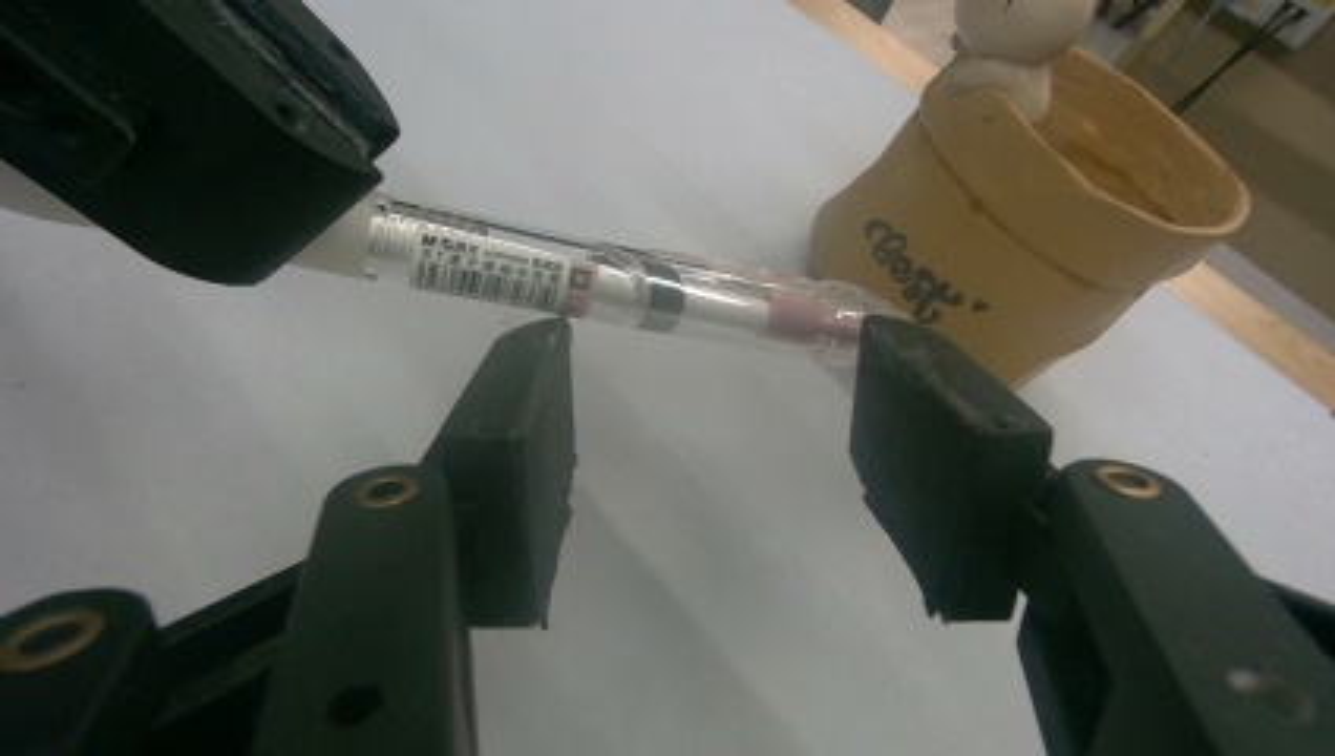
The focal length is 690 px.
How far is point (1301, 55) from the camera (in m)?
1.04
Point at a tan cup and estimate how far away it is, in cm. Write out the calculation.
Pixel: (1012, 222)
Edges: (910, 117), (1126, 311)
Size in pixels = sqrt((1126 - 910)^2 + (311 - 117)^2) = 290 px
Actual size: about 7.1 cm
Depth = focal length * actual size / size in pixels = 690 * 7.1 / 290 = 16.9 cm
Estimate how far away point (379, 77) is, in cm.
21.4
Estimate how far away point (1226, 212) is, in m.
0.16
